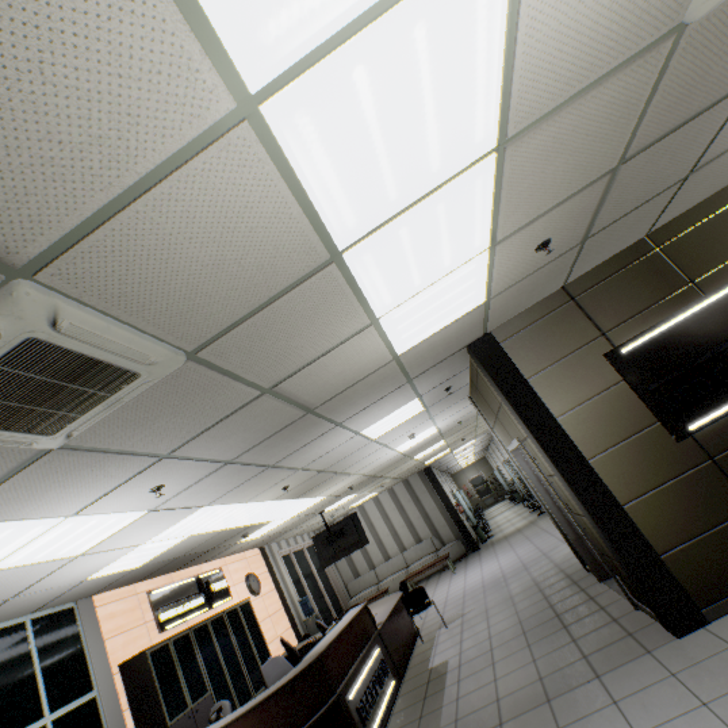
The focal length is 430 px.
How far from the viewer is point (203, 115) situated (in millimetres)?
1351

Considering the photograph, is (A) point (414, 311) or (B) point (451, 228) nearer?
(B) point (451, 228)

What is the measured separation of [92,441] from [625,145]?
13.0 ft

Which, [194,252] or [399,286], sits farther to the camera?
[399,286]

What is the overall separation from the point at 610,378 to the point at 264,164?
14.2 feet

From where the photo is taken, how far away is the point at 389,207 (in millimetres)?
2226

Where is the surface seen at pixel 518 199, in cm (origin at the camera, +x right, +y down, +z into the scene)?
(98, -104, 285)

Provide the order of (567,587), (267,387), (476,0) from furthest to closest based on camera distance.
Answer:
1. (567,587)
2. (267,387)
3. (476,0)

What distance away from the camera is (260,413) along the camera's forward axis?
366 cm

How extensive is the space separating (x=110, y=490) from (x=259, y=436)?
1.33 metres

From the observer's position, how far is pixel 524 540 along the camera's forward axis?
12.4 m

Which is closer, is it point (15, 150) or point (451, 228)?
point (15, 150)

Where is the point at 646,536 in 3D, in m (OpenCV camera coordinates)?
(2.66, 1.64, 4.25)

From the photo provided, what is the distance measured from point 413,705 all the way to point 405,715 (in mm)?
189

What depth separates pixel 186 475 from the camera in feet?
13.2

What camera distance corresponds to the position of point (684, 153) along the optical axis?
3.58 m

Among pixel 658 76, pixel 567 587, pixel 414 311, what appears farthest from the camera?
pixel 567 587

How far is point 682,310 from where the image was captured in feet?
15.3

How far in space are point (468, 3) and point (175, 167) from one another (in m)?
1.14

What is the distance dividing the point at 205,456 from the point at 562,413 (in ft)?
12.0

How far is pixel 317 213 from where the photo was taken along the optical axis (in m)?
2.00

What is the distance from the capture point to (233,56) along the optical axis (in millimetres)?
1257

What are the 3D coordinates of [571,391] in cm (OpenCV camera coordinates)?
(218, 30, 474)
